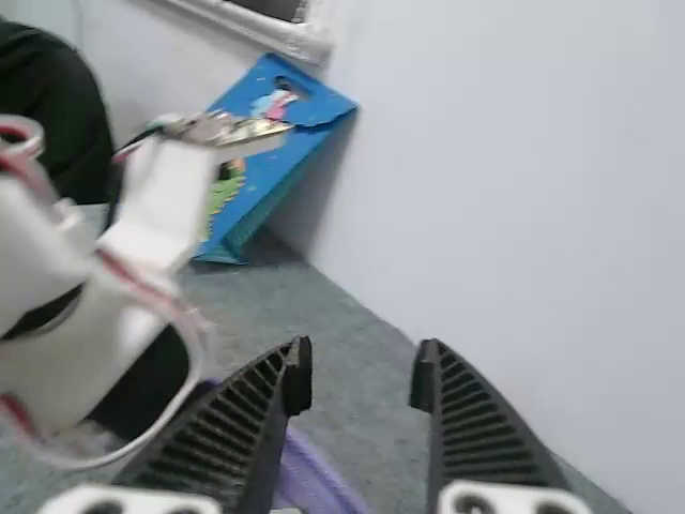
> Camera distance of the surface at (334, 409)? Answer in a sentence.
It's about 16.2 in away.
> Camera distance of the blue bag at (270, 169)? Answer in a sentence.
It's about 23.2 in away.
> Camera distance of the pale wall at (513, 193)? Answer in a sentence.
It's about 18.9 in away.
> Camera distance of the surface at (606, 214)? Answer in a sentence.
It's about 16.9 in away.
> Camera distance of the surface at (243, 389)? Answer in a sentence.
It's about 4.1 in away.
